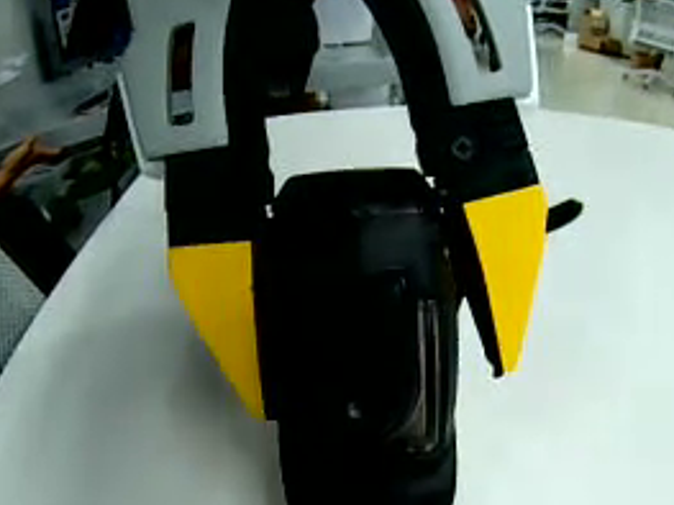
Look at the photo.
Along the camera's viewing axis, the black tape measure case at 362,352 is one hundred thirteen millimetres out.
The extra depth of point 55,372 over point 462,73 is ninety-nine millimetres.
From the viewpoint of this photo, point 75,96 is one thousand three hundred forty-three millimetres away.
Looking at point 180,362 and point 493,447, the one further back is point 180,362.
